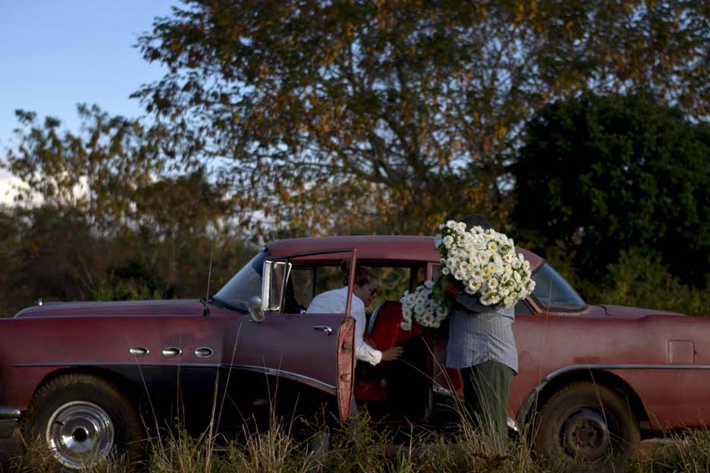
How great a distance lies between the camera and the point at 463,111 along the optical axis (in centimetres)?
1573

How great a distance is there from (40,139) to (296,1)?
39.5ft

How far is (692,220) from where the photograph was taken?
42.7ft

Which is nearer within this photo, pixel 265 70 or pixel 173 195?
pixel 265 70

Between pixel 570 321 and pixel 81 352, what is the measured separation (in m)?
3.28

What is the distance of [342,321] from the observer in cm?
597

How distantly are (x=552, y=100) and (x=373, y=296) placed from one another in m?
10.2

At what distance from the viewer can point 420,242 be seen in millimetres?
6754

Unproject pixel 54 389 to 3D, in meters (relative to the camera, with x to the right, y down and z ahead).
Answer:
(-1.97, 1.01, 6.23)

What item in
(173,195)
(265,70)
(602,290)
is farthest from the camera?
(173,195)

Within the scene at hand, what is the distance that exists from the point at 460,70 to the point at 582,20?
281 cm

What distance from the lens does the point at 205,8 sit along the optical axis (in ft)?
55.5

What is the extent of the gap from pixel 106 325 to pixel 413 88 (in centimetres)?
1025

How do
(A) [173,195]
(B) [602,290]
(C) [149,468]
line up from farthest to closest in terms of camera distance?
(A) [173,195]
(B) [602,290]
(C) [149,468]

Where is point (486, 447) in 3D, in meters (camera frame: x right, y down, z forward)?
(0.75, 1.20, 5.27)

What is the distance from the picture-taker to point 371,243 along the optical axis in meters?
6.66

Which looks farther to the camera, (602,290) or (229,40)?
(229,40)

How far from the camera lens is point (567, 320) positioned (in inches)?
250

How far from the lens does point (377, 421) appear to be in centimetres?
637

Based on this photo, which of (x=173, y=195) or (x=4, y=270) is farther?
(x=173, y=195)

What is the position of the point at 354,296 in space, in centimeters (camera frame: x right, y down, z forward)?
(0, 42, 647)

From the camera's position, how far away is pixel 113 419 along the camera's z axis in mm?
6230

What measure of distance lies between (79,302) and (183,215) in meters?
14.1
